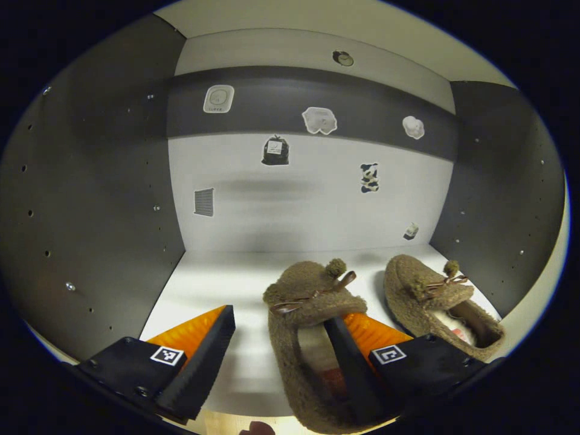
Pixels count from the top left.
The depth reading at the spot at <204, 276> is 26 cm.
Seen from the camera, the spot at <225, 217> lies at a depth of 29 cm.
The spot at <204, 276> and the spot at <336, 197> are 24 cm apart.
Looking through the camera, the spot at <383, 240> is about 35 cm away.
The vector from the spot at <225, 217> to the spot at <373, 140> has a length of 26 cm.
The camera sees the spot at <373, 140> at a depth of 25 cm.
